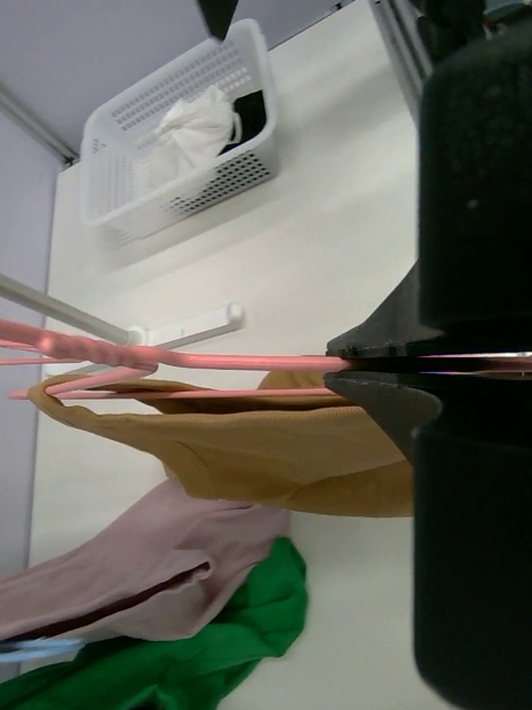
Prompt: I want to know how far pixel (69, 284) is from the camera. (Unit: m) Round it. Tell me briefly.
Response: The camera is 0.83 m from pixel (69, 284).

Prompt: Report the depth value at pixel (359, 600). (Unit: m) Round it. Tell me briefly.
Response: I'd estimate 0.45 m.

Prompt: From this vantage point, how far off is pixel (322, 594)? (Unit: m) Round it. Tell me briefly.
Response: Maybe 0.47 m.

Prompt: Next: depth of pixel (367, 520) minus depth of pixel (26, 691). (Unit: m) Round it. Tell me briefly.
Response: Around 0.17 m deeper.

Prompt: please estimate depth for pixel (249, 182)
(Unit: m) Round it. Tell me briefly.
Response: The depth is 0.68 m.

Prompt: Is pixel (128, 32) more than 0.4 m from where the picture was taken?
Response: Yes.

